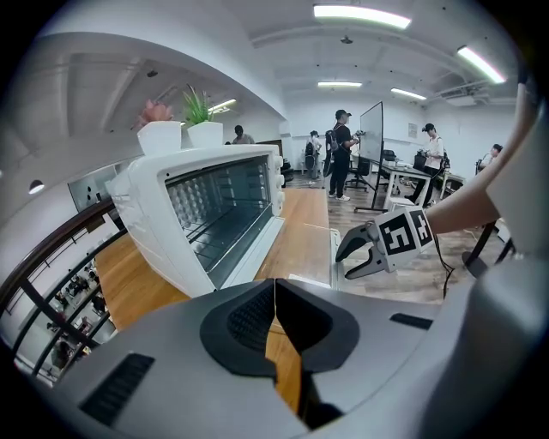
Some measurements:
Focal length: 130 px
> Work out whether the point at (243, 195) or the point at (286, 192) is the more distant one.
the point at (286, 192)
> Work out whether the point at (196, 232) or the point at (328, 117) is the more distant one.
the point at (328, 117)
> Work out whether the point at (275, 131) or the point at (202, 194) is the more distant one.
the point at (275, 131)
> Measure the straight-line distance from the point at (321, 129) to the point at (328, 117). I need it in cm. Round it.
50 cm
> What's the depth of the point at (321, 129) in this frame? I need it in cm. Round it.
391 cm
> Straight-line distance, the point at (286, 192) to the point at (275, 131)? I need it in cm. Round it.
478 cm
